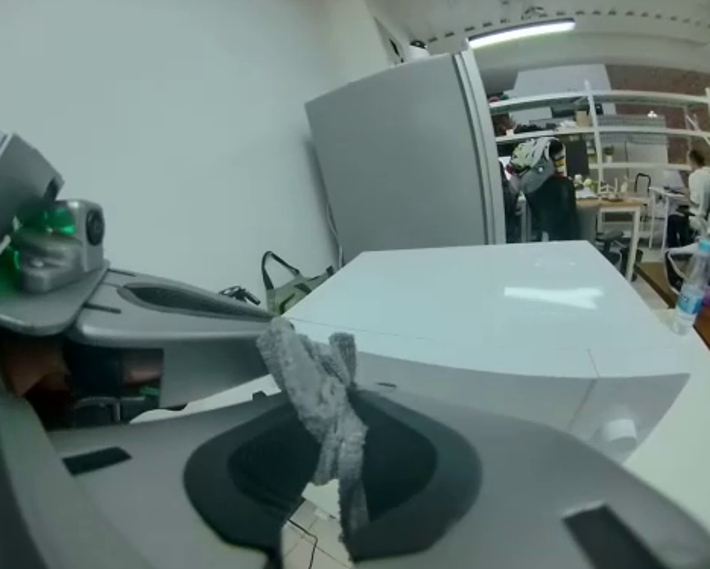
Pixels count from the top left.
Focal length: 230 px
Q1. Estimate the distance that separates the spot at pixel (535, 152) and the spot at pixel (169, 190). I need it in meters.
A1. About 1.751 m.

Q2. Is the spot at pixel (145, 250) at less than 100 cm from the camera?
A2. Yes.

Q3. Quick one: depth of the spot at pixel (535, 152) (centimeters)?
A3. About 105.5 cm.

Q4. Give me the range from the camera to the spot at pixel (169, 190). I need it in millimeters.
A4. About 448 mm.

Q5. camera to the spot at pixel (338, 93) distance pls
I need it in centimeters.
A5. About 59.7 cm.

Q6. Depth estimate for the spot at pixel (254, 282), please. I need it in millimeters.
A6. About 657 mm.

